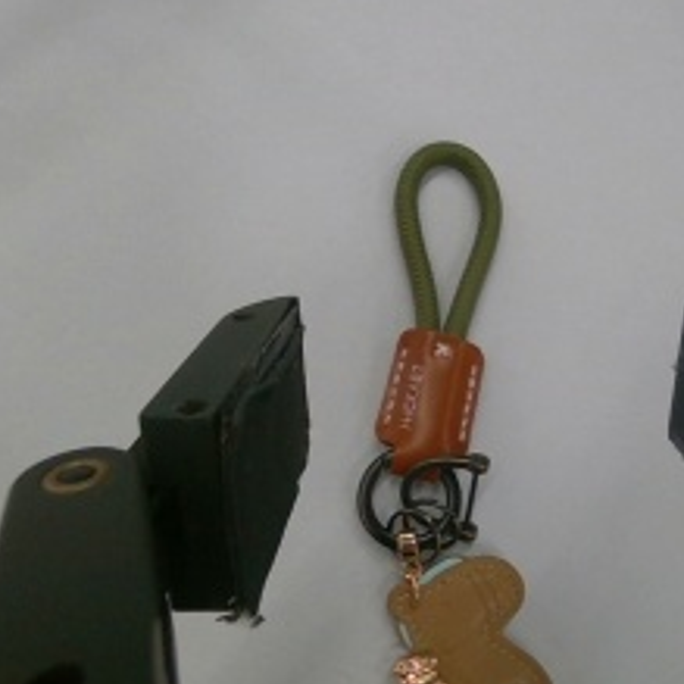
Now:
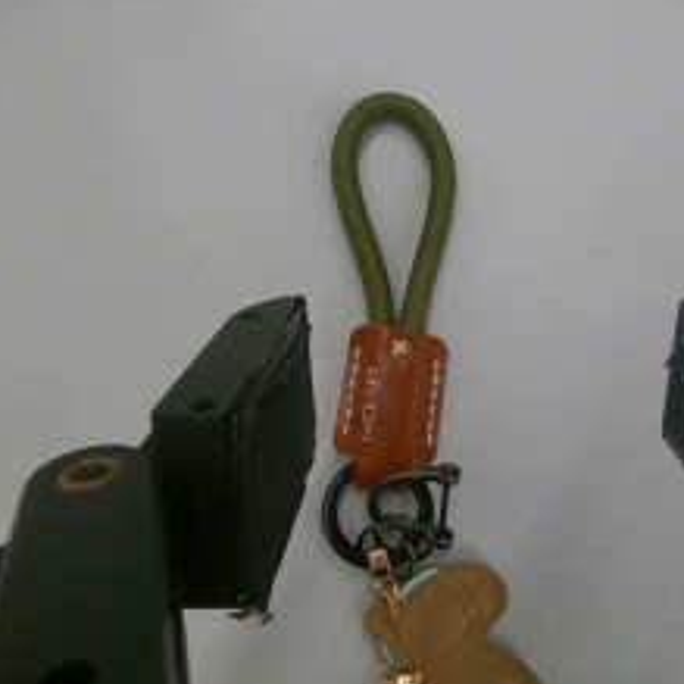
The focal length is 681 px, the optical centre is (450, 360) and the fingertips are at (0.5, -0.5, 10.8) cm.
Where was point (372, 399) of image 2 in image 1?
[414, 392]
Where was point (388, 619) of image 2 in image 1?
[410, 601]
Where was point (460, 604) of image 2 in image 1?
[479, 595]
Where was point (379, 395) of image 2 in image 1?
[421, 389]
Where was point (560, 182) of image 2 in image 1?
[594, 229]
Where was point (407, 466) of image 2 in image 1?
[442, 453]
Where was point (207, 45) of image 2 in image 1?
[298, 94]
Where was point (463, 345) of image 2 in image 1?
[500, 359]
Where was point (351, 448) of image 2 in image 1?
[390, 436]
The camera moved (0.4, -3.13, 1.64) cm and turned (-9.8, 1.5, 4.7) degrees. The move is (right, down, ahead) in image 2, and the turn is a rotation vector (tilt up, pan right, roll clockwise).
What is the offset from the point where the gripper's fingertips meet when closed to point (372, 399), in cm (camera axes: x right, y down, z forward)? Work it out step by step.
Same point in image 1: (414, 392)
Lens distortion: small
Corrected for the turn = (414, 392) rotated by (9.8, -1.5, -4.7) degrees = (394, 279)
Shift in y = 279 − 399 = -120 px
Pixels from centre = 279 − 360 = -81 px
Depth = (focal length × move down − pixels from centre × move ahead) ÷ shift = (681 × (-3.13) − (-81) × 1.64) ÷ (-120) = (-2131.53 − (-132.84)) ÷ (-120) = -1998.69 ÷ (-120) = 16.7 cm
Right of the camera = (x − centre x) × depth ÷ focal length = (372 − 450) × 16.7 ÷ 681 = -1.9 cm
Down from the camera = (y − centre y) × depth ÷ focal length = (399 − 360) × 16.7 ÷ 681 = 1.0 cm
From the fingertips = (right, down, depth) − fingertips = (-1.9, 1.0, 16.7) − (0.5, -0.5, 10.8) = (-2.4, 1.5, 5.9) cm
Between the fingers? no
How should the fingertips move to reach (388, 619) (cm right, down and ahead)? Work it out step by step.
Same point in image 1: (410, 601)
Lens distortion: small
Corrected for the turn = (410, 601) rotated by (9.8, -1.5, -4.7) degrees = (409, 480)
Shift in y = 480 − 619 = -139 px
Pixels from centre = 480 − 360 = 120 px
Depth = (focal length × move down − pixels from centre × move ahead) ÷ shift = (681 × (-3.13) − 120 × 1.64) ÷ (-139) = (-2131.53 − 196.8) ÷ (-139) = -2328.33 ÷ (-139) = 16.8 cm
Right of the camera = (x − centre x) × depth ÷ focal length = (388 − 450) × 16.8 ÷ 681 = -1.5 cm
Down from the camera = (y − centre y) × depth ÷ focal length = (619 − 360) × 16.8 ÷ 681 = 6.4 cm
From the fingertips = (right, down, depth) − fingertips = (-1.5, 6.4, 16.8) − (0.5, -0.5, 10.8) = (-2.0, 6.9, 6.0) cm
Between the fingers? no
